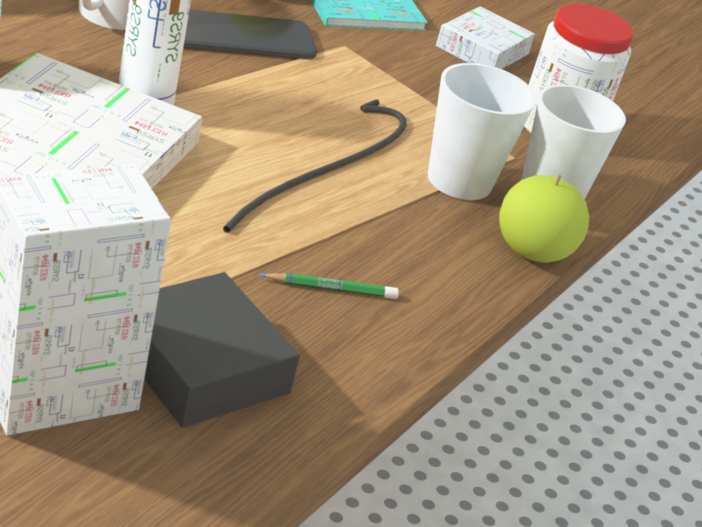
> Depth estimate for the box near (215, 351), please.
around 0.98 metres
> Who's closer to the camera, the phone near (248, 34) or the surface at (9, 143)?
the surface at (9, 143)
> Kindly provide the distance between the phone near (248, 34) and the cup near (570, 141).
around 0.39 metres
